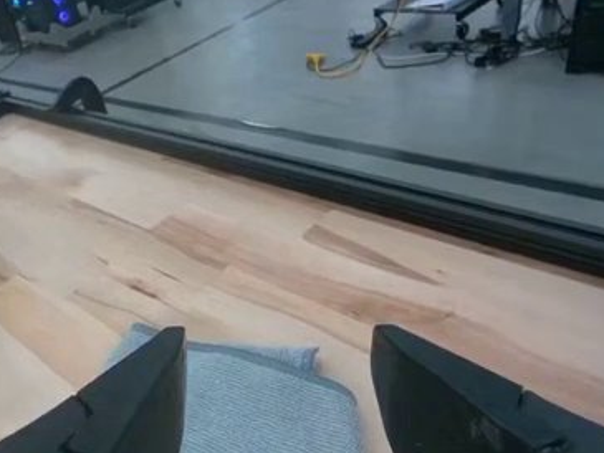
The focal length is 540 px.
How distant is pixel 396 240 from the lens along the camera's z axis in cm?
37.0

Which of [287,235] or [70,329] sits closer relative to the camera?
[70,329]

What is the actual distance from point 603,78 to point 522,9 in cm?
59.5

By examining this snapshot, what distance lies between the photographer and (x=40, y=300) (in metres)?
0.366

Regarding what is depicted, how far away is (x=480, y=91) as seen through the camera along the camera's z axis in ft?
8.139

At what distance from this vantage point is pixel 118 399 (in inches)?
2.73

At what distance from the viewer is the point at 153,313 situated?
0.340 m

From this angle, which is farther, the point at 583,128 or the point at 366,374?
the point at 583,128

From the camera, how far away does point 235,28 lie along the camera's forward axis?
3911mm

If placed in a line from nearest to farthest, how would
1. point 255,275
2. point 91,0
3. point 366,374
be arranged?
point 366,374, point 255,275, point 91,0

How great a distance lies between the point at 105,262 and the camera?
1.293 feet

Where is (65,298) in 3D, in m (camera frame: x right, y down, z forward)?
(-0.170, 0.051, 0.365)

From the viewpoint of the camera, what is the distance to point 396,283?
33.7 cm

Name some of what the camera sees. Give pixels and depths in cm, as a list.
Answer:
- grey cloth [252,432]: 24.6 cm

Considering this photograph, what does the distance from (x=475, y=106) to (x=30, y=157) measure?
2.106 metres

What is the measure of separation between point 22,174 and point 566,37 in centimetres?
270.4

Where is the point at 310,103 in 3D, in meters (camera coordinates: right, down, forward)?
(0.030, -0.596, 2.668)

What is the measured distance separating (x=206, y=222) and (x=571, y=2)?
9.273 feet
